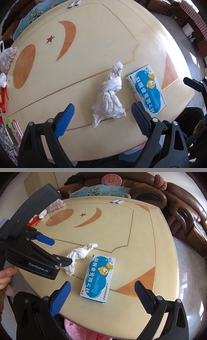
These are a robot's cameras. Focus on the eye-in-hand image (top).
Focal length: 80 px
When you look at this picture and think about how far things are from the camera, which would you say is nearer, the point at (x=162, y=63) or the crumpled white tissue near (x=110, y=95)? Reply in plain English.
That would be the crumpled white tissue near (x=110, y=95).
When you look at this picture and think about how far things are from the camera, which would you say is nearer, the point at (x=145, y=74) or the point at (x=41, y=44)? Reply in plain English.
That would be the point at (x=145, y=74).
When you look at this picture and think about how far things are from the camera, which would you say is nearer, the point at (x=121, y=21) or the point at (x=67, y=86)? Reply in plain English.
That would be the point at (x=67, y=86).
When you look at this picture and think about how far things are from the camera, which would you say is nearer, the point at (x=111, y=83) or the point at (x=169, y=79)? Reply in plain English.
That would be the point at (x=111, y=83).
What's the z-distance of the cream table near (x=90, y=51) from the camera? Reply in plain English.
18.5 cm or so.
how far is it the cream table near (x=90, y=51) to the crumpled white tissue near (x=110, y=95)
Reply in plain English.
The distance is about 11.9 cm.
